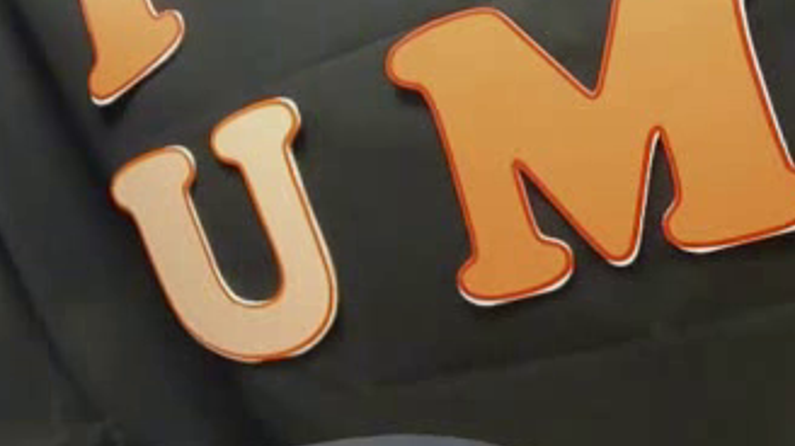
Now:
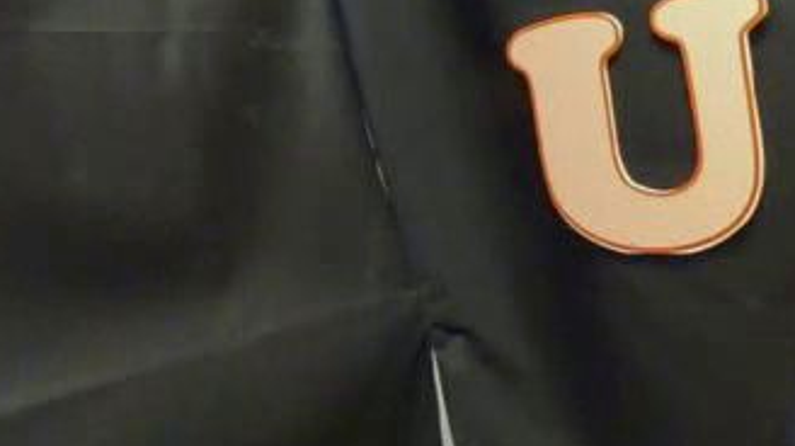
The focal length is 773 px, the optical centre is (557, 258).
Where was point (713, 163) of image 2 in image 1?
[293, 269]
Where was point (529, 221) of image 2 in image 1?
[178, 342]
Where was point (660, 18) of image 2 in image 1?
[218, 143]
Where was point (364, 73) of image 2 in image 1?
[7, 226]
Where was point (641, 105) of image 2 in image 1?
[224, 226]
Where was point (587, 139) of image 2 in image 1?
[191, 264]
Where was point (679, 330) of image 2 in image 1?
[315, 421]
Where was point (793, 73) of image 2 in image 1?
[340, 173]
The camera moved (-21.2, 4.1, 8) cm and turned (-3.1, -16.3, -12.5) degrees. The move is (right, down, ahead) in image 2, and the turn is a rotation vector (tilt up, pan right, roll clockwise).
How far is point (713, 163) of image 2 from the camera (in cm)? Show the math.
Match in image 1: (293, 269)
Lens distortion: too large to triangulate
Depth by eye ~ 80.6 cm
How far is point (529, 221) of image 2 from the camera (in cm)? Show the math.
Match in image 1: (178, 342)
Lens distortion: too large to triangulate
Depth by eye ~ 101.2 cm
